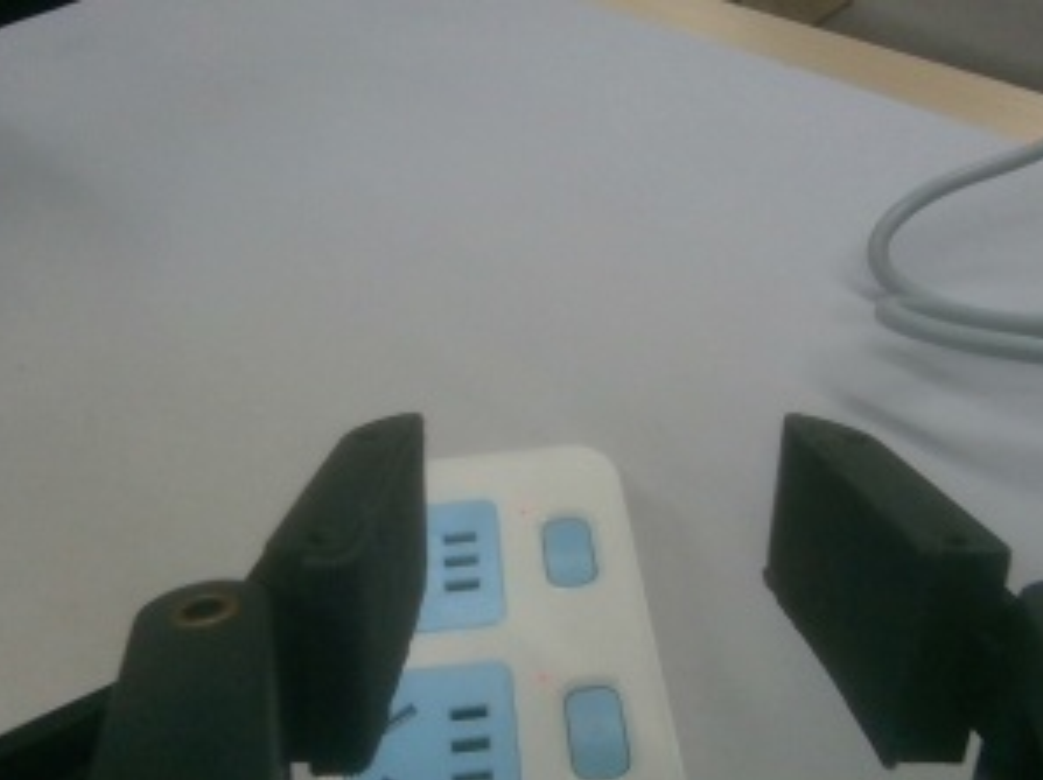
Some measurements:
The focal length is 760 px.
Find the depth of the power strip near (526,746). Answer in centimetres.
In this image, the depth of the power strip near (526,746) is roughly 14.8 centimetres.
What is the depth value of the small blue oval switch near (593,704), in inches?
From where the picture was taken, the small blue oval switch near (593,704) is about 6.0 inches away.
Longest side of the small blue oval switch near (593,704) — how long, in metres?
The physical length of the small blue oval switch near (593,704) comes to roughly 0.017 metres.
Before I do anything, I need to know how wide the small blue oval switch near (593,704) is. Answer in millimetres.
Width-wise, the small blue oval switch near (593,704) comes in at 11 millimetres.
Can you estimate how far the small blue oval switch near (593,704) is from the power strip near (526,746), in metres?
The real-world distance between the power strip near (526,746) and the small blue oval switch near (593,704) is approximately 0.016 metres.
